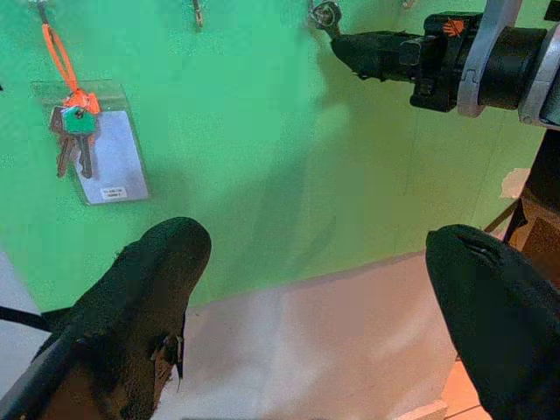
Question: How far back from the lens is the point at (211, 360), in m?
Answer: Approximately 0.456 m

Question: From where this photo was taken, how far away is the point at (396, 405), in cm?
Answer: Approximately 73.1 cm

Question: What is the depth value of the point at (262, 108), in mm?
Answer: Approximately 304 mm

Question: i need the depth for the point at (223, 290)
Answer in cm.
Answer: Approximately 39.7 cm

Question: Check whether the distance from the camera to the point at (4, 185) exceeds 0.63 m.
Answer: No

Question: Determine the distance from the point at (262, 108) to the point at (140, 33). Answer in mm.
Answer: Approximately 105 mm

